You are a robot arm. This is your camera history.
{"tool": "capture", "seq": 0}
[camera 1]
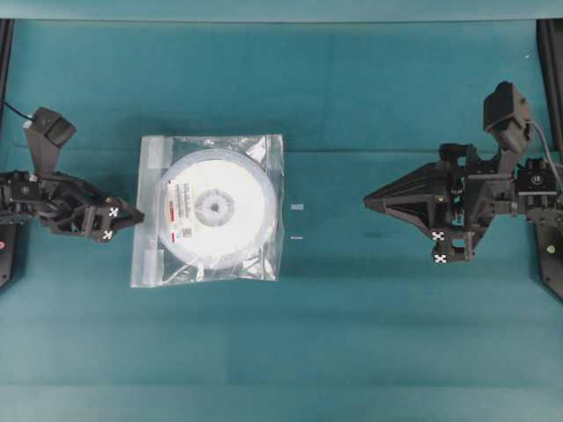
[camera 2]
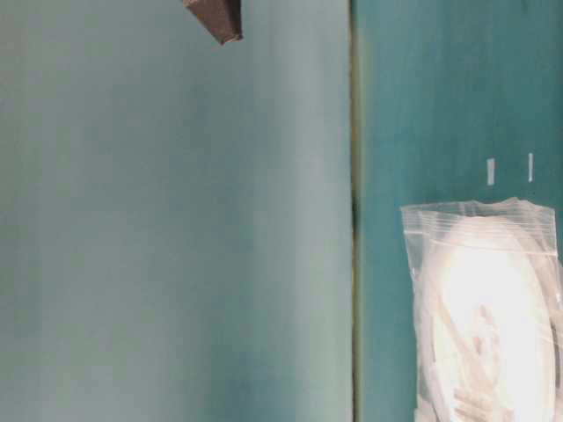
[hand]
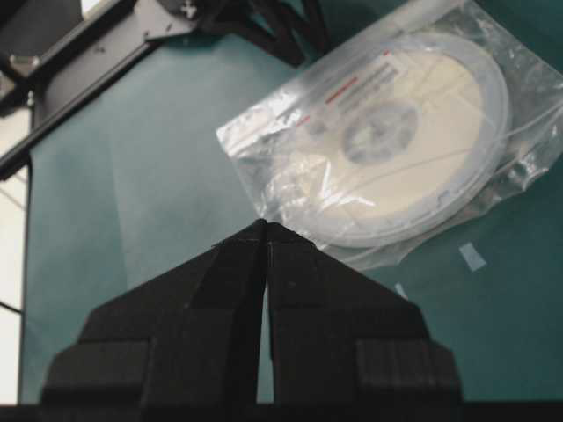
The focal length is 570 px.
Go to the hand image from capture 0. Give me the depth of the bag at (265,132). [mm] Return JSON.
{"result_mm": 479}
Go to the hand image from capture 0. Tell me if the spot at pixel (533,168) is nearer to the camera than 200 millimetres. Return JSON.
{"result": false}
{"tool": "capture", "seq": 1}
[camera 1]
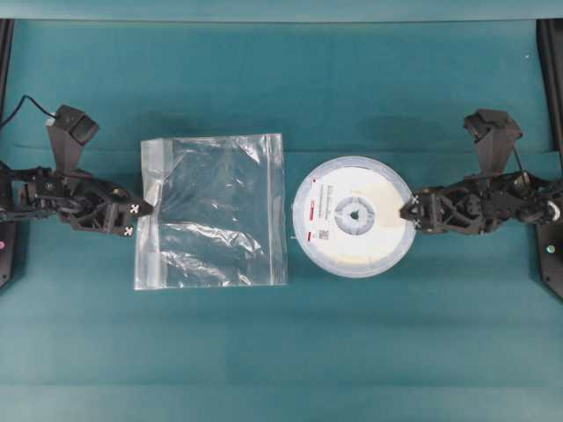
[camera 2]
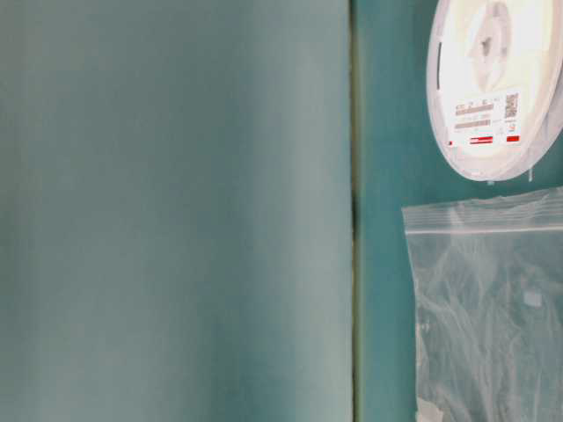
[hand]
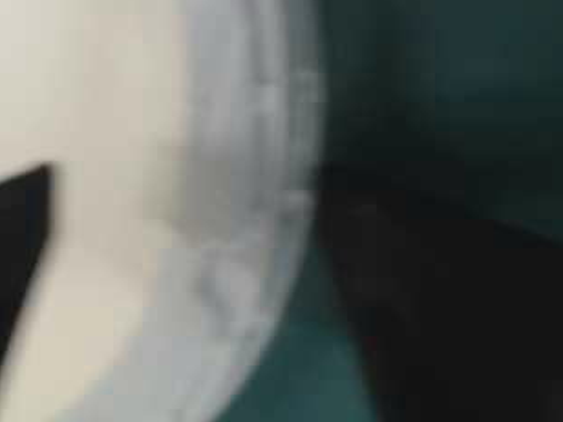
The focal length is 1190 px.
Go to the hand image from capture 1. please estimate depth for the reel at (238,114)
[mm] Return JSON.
{"result_mm": 166}
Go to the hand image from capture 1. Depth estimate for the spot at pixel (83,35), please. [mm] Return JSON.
{"result_mm": 175}
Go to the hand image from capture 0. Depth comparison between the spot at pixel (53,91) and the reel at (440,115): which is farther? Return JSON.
{"result": "spot at pixel (53,91)"}
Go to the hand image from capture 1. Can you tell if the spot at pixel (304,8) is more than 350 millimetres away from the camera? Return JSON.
{"result": false}
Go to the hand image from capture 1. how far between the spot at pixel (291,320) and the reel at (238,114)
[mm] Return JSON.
{"result_mm": 31}
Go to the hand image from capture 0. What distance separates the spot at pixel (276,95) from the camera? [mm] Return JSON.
{"result_mm": 496}
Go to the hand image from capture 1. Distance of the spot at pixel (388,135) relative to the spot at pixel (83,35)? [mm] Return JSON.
{"result_mm": 50}
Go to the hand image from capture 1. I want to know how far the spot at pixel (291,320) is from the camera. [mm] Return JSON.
{"result_mm": 174}
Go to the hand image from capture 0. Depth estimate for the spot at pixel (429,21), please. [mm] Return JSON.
{"result_mm": 436}
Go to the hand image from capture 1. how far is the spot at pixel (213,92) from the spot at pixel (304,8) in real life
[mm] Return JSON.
{"result_mm": 19}
